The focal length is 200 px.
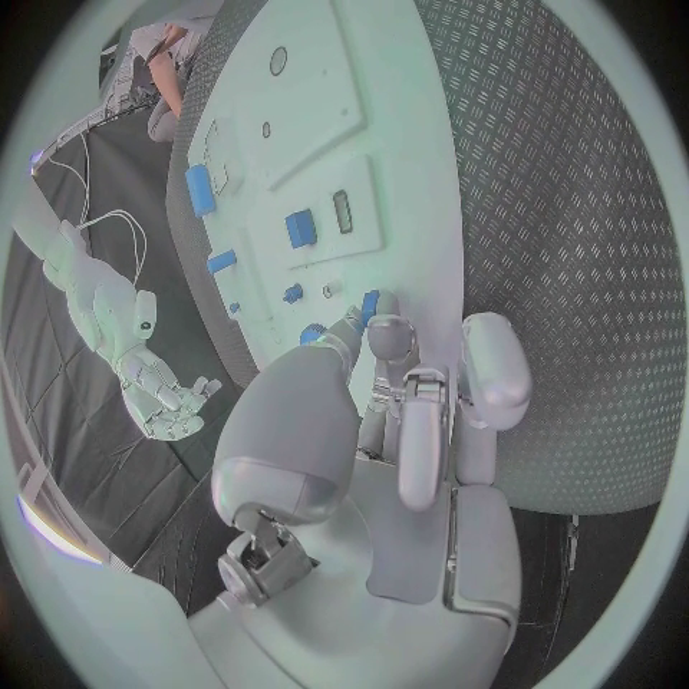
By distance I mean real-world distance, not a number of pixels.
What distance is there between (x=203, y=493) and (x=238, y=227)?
1219 millimetres

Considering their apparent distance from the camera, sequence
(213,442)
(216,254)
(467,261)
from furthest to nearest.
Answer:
(213,442) → (216,254) → (467,261)

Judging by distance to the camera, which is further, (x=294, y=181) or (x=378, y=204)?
(x=294, y=181)

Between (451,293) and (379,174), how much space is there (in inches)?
3.03

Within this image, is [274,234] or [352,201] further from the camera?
[274,234]

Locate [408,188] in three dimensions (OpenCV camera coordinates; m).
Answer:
(0.037, -0.076, 0.100)

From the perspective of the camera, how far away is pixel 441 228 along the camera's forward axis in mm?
101

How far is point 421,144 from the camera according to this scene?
0.273 feet

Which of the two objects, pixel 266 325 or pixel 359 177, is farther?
pixel 266 325

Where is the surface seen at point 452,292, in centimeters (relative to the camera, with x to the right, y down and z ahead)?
(6.9, -2.8, 11.4)

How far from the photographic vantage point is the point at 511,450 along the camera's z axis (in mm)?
137

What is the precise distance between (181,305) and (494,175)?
1.28 meters

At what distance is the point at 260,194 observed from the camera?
16.8 centimetres

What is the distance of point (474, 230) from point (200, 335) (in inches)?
51.04

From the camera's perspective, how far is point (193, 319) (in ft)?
3.03

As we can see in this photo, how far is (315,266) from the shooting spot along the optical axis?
0.572ft

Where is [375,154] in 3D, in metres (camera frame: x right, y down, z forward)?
(0.018, -0.097, 0.099)

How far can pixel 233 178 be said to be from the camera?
160mm

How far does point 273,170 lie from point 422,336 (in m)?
0.17

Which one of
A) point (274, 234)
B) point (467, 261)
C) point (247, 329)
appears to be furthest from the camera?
point (247, 329)

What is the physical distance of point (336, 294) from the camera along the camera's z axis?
0.575 feet

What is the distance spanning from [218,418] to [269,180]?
4.378ft

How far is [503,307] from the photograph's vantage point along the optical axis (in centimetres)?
10.2
